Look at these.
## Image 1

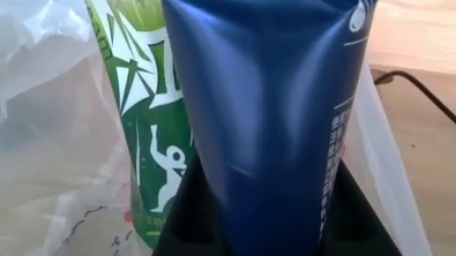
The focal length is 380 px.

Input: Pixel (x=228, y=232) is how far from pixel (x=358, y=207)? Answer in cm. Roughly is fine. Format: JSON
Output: {"value_cm": 3}
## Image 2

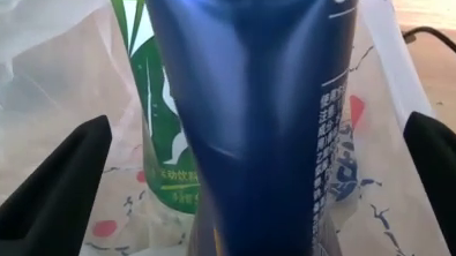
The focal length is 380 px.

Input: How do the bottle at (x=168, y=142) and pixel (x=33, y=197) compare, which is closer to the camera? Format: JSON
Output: {"value": "pixel (x=33, y=197)"}
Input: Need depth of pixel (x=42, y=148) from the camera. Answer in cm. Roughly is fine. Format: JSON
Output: {"value_cm": 22}
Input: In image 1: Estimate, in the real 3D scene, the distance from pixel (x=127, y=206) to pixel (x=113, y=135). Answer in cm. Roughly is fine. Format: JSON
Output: {"value_cm": 6}
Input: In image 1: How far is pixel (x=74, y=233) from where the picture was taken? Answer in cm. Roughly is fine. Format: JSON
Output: {"value_cm": 22}
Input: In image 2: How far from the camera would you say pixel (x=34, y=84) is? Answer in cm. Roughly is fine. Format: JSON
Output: {"value_cm": 20}
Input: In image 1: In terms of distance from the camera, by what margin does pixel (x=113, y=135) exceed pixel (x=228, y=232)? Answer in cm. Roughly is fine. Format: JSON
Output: {"value_cm": 20}
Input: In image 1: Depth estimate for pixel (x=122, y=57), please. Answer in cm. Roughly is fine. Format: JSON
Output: {"value_cm": 14}
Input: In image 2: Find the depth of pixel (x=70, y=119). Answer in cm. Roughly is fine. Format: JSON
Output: {"value_cm": 23}
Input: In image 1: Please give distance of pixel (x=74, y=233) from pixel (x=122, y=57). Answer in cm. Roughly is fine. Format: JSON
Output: {"value_cm": 13}
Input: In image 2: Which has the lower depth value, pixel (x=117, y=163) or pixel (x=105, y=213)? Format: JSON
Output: {"value": "pixel (x=105, y=213)"}
